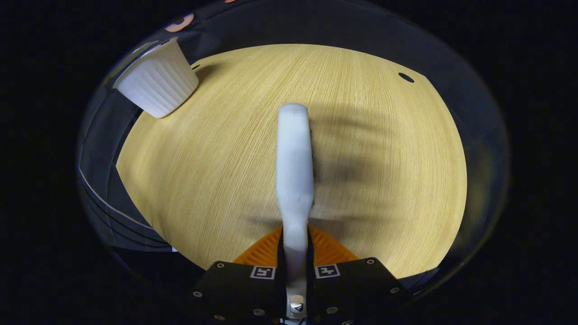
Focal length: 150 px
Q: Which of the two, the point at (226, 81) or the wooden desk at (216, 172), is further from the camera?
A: The point at (226, 81).
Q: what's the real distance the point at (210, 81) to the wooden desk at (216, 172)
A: 10.8 inches.
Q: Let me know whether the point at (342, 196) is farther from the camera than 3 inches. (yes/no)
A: Yes.
